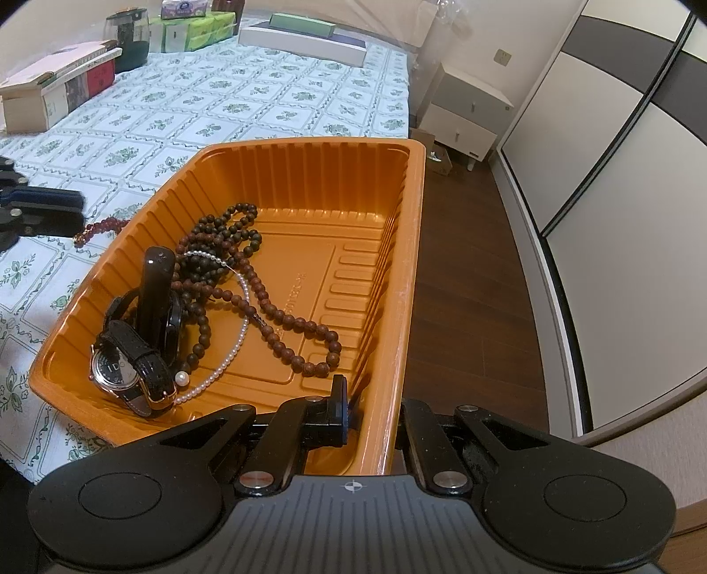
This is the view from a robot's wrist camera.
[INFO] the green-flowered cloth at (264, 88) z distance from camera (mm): 514
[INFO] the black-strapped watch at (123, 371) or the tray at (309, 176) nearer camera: black-strapped watch
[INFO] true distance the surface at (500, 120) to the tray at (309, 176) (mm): 1635
